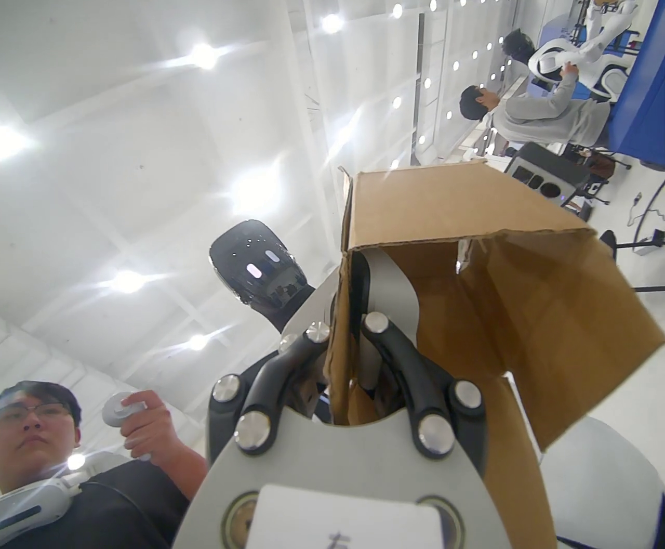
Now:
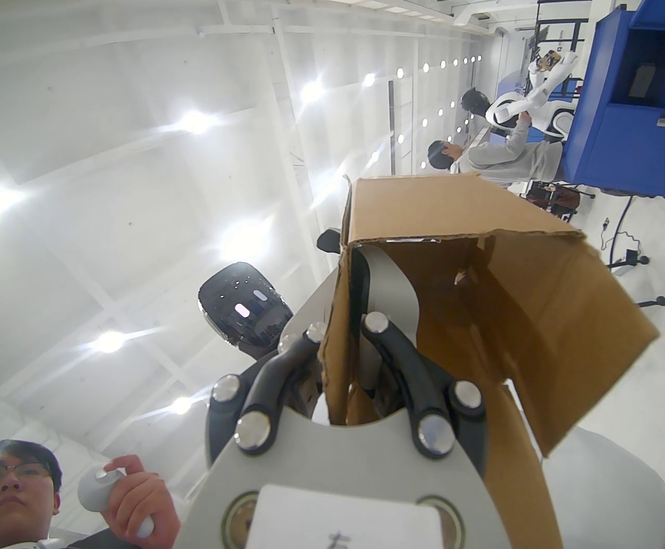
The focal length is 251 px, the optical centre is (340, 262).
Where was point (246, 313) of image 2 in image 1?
[258, 274]
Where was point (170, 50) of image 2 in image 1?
out of view
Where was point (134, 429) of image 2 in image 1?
[154, 363]
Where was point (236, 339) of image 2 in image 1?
[247, 298]
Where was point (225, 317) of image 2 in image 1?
[236, 276]
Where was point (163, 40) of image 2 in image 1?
out of view
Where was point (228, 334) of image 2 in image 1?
[239, 292]
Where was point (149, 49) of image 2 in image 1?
out of view
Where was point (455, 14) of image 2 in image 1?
out of view
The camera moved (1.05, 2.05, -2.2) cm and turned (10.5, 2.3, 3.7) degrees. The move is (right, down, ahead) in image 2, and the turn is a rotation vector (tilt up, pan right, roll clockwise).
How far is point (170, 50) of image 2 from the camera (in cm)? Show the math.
Match in image 1: out of view, so can't triangulate
Depth by eye ≈ 258.9 cm
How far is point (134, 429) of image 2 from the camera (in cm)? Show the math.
Match in image 1: (154, 363)
Lens distortion: too large to triangulate
Depth by eye ≈ 299.7 cm
